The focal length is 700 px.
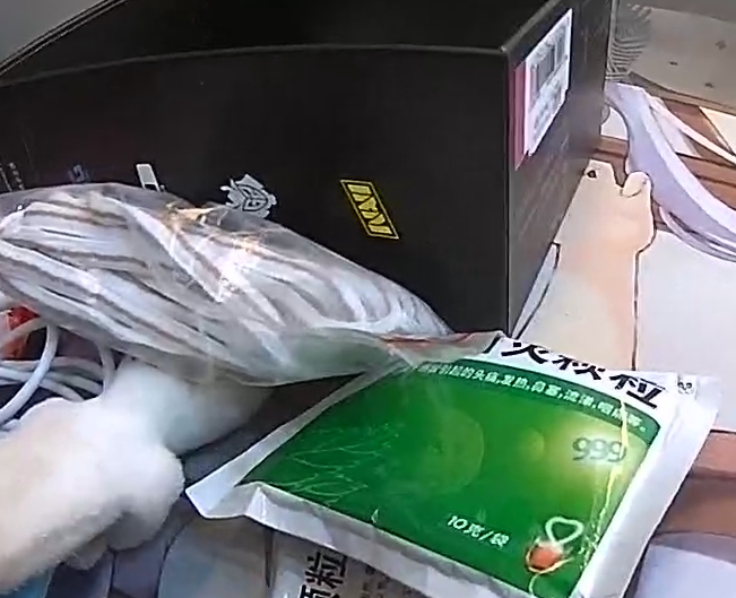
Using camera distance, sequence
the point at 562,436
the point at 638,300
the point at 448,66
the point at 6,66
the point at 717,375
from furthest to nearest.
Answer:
the point at 6,66 → the point at 638,300 → the point at 717,375 → the point at 448,66 → the point at 562,436

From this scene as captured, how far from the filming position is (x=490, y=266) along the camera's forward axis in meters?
0.149

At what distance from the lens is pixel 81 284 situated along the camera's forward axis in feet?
0.433

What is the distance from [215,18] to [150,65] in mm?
141

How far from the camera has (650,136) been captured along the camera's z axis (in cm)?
24.1

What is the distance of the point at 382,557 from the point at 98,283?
7.8cm

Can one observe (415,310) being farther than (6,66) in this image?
No

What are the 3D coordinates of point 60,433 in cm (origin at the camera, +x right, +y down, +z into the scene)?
(-5.4, 2.0, 11.0)

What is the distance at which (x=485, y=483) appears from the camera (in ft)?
0.324

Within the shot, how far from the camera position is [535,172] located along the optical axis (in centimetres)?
15.6

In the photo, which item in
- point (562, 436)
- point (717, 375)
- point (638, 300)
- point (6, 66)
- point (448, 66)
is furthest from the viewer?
point (6, 66)

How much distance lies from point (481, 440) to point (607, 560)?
0.090ft

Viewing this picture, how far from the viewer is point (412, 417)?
11.3 cm

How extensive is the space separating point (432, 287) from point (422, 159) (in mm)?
33

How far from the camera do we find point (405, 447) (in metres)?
0.109

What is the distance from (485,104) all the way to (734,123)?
0.581 feet

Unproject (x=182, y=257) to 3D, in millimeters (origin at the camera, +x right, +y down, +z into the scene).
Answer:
(-33, -8, 120)

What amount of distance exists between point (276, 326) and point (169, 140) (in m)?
0.073

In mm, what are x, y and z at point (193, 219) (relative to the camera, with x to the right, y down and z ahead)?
(-32, -15, 123)

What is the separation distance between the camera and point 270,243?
119 mm

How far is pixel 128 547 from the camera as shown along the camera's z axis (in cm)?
13.7

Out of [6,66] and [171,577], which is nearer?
[171,577]
